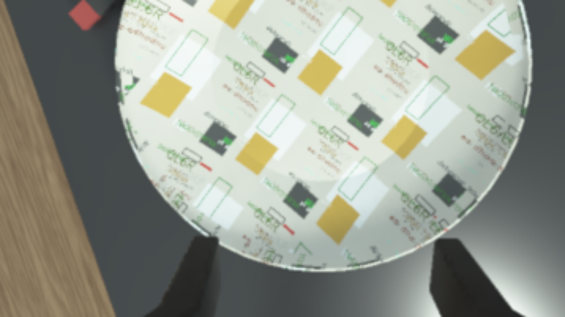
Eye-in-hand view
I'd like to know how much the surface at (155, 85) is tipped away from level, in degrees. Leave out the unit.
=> 31
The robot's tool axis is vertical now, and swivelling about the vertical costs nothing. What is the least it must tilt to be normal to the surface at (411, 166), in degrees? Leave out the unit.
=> 23
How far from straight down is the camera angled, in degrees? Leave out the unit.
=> 20
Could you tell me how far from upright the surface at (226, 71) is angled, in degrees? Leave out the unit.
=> 90
